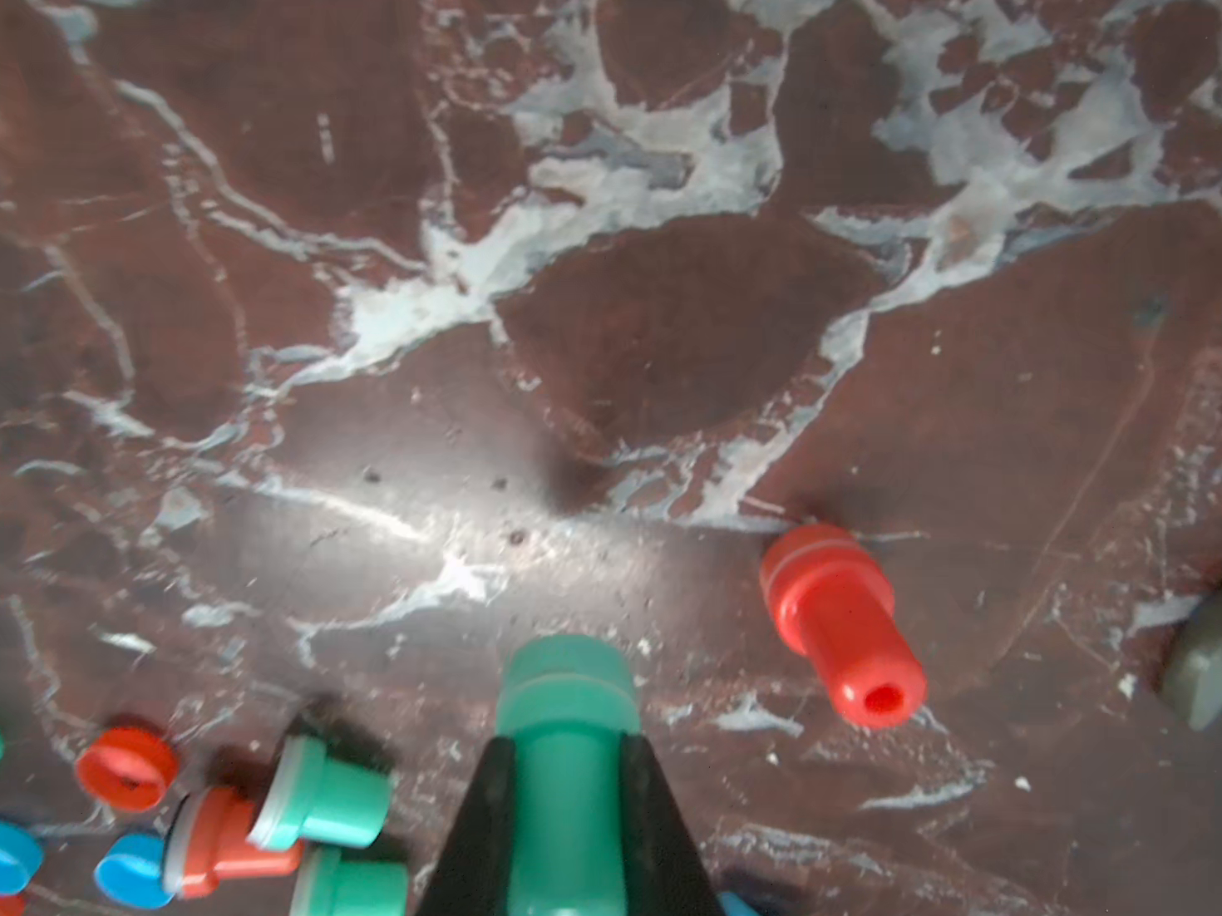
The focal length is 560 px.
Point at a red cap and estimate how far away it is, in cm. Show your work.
Position in the image: (828, 590)
Opposite edges: (806, 657), (892, 592)
Span in pixels = √((892 - 806)² + (657 - 592)²) = 108 px
Physical span ≈ 2.4 cm
Distance = focal length · physical span / span in pixels = 560 · 2.4 / 108 = 12.4 cm
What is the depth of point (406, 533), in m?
0.14
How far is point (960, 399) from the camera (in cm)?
12.3
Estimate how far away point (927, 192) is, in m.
0.11
